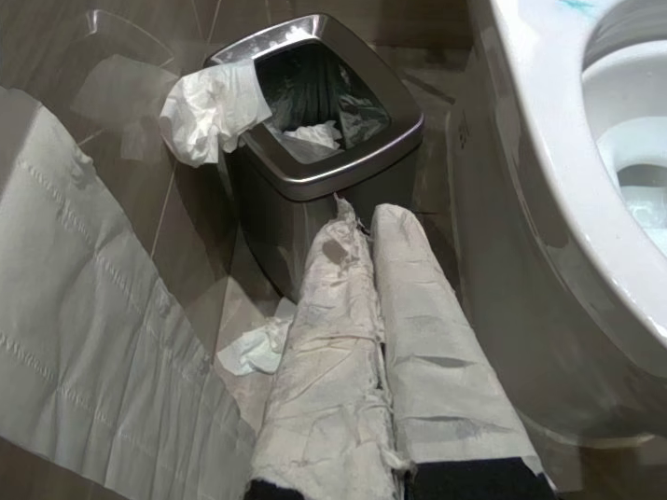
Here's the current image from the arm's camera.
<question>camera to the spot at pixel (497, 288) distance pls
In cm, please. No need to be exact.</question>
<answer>Approximately 74 centimeters.</answer>
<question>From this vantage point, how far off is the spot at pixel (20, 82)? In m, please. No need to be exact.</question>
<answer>0.35 meters.</answer>
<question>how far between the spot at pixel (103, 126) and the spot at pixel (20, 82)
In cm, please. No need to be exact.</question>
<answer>Roughly 11 centimeters in a straight line.</answer>
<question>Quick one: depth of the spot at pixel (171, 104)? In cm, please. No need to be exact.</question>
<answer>59 centimeters, roughly.</answer>
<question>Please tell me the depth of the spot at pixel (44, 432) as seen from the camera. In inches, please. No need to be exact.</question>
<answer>Close to 8 inches.</answer>
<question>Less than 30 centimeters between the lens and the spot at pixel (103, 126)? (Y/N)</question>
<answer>N</answer>
